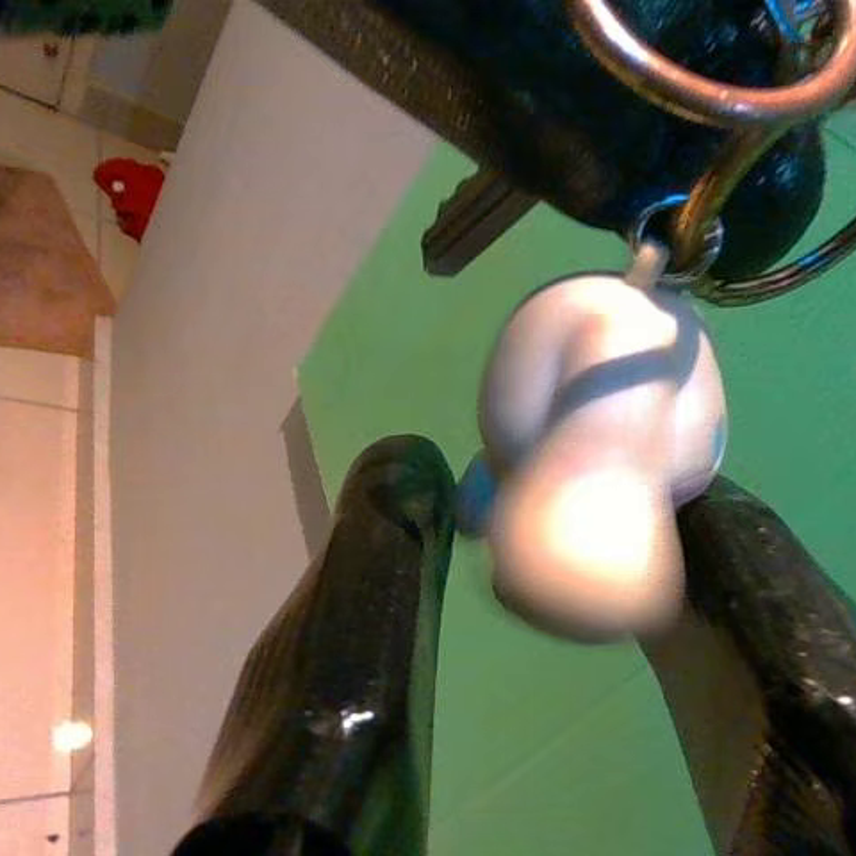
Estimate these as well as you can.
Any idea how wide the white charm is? 2.5 centimetres
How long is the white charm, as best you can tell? 3.6 centimetres
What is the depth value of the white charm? 6.8 centimetres
